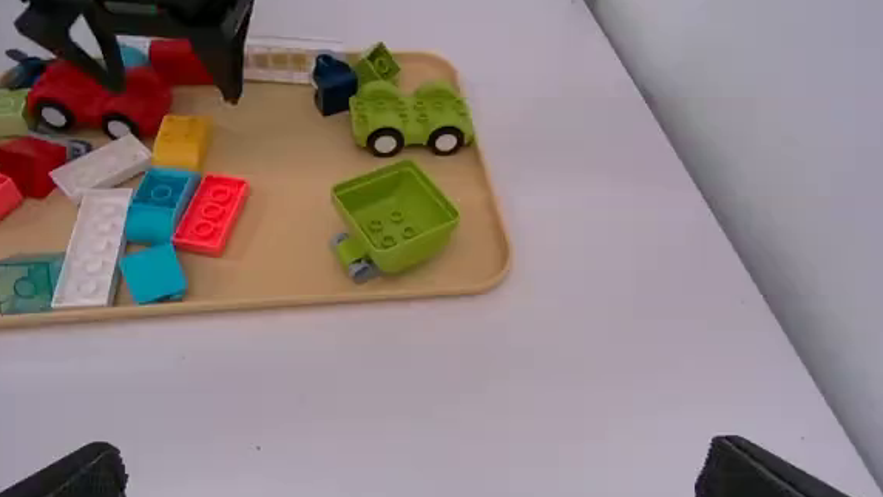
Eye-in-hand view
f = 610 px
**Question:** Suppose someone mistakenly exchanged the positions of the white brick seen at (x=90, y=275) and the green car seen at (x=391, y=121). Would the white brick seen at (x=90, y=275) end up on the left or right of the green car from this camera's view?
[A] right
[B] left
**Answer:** [A] right

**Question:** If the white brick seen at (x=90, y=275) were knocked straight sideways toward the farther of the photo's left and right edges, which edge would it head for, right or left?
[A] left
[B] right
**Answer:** [B] right

